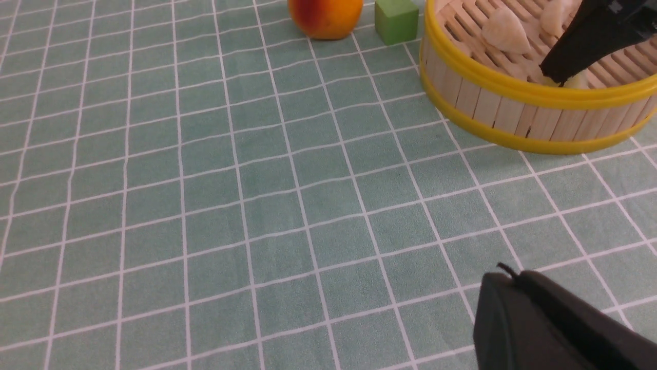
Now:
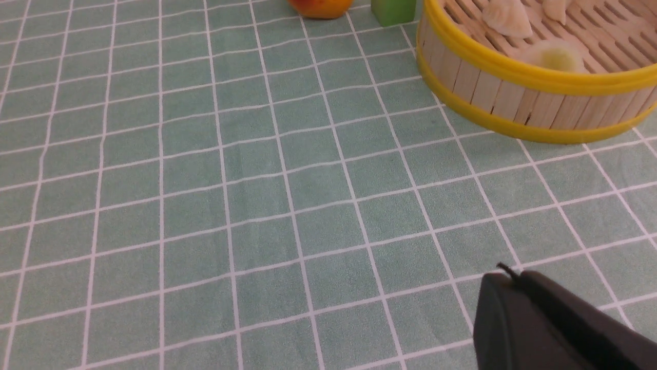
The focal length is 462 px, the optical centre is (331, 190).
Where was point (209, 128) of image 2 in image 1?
[226, 148]
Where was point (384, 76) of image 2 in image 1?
[390, 93]
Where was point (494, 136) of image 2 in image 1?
[496, 149]
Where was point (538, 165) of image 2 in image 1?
[539, 176]
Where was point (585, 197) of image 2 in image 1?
[585, 205]
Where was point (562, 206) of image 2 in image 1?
[564, 215]
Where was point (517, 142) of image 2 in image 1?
[518, 154]
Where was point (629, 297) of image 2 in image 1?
[629, 300]
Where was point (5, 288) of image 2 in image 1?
[42, 304]
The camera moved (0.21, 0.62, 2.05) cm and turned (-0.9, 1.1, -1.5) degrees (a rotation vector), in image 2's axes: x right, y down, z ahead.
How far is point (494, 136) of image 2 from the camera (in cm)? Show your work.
Match in image 1: (496, 149)
Lens distortion: small
With the camera's turn undone = (496, 149) rotated by (0.9, -1.1, 1.5) degrees = (487, 146)
Shift in y = 146 − 136 = 10 px
Pixels from centre = 146 − 190 = -44 px
Depth = (focal length × move down − pixels from centre × move ahead) ÷ shift = (462 × 0.62 − (-44) × 2.05) ÷ 10 = (286.44 − (-90.2)) ÷ 10 = 376.64 ÷ 10 = 37.7 cm
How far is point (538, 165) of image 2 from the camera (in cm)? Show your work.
Match in image 1: (539, 176)
Lens distortion: small
With the camera's turn undone = (539, 176) rotated by (0.9, -1.1, 1.5) degrees = (529, 174)
Shift in x = 529 − 538 = -9 px, too small to triangulate
Estimated depth ≈ 36.2 cm
